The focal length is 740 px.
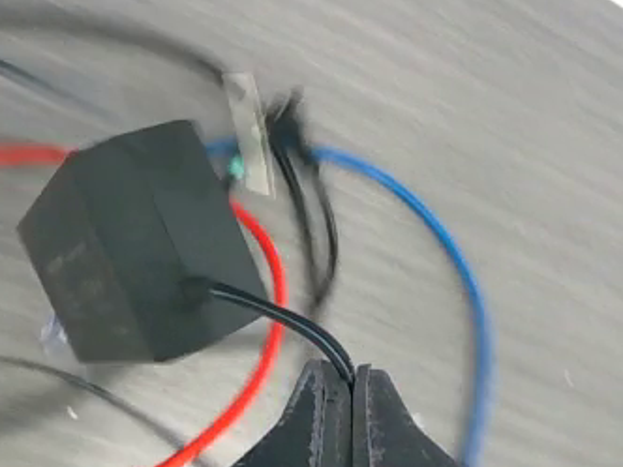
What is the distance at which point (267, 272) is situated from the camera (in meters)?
0.421

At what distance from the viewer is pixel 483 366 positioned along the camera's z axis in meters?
0.448

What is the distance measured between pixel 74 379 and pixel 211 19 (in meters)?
0.215

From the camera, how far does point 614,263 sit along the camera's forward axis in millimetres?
487

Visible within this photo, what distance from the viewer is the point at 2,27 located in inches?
15.95

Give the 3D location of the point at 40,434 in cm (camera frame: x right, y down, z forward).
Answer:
(-13.7, 10.2, 37.7)

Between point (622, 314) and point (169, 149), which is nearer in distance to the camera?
point (169, 149)

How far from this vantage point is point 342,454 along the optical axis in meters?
0.093

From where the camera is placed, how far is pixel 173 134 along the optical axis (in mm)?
284

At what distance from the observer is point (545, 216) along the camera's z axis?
47.8 cm

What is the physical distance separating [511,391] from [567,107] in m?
0.196

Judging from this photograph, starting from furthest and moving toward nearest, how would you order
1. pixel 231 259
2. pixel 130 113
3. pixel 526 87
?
pixel 526 87
pixel 130 113
pixel 231 259

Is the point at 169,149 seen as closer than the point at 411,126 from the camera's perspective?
Yes

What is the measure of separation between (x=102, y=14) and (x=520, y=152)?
0.874 feet

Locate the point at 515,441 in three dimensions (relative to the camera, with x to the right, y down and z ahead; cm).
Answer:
(12.8, 13.1, 44.6)

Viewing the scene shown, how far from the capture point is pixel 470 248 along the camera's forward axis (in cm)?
45.8
